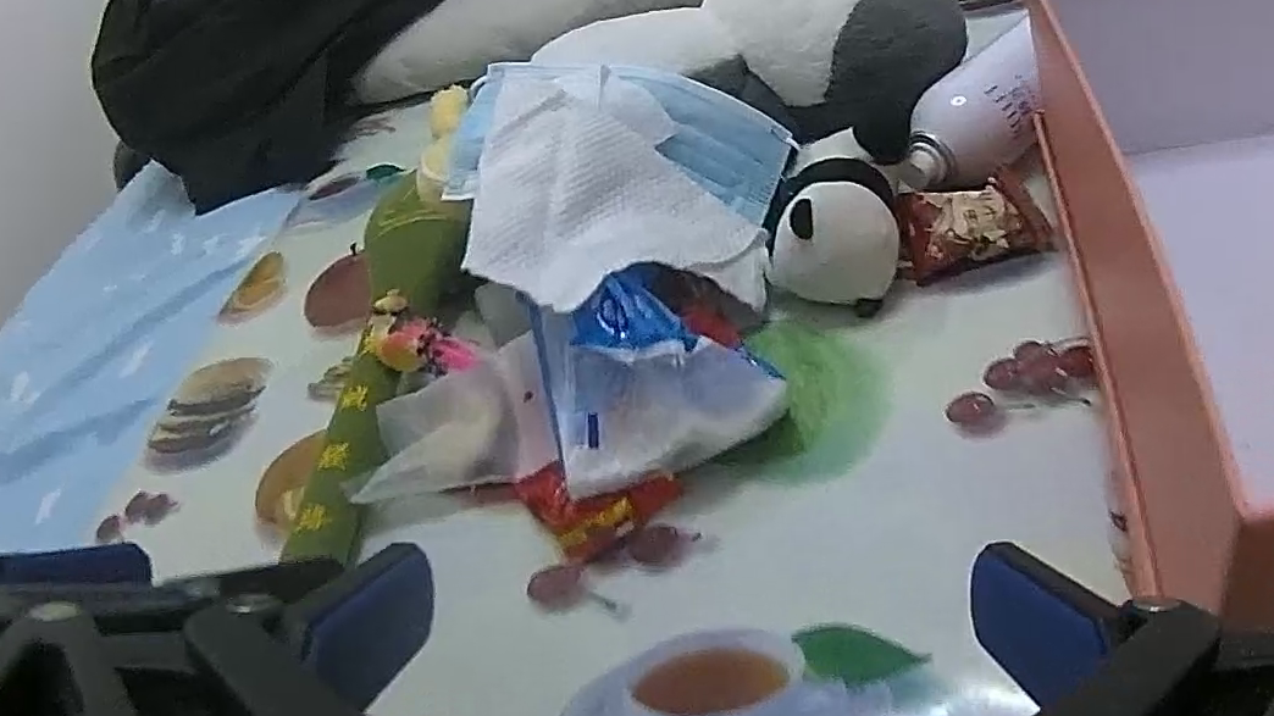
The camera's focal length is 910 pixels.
Q: Suppose the white bottle @ (x=976, y=120) leans over sideways onto the blue face mask @ (x=725, y=142). Which side of the white bottle @ (x=976, y=120) should be propped, right or left, camera's view?
A: Left.
Q: If this photo were cropped to just its left half, would most of the white bottle @ (x=976, y=120) survive the crop?
A: No.
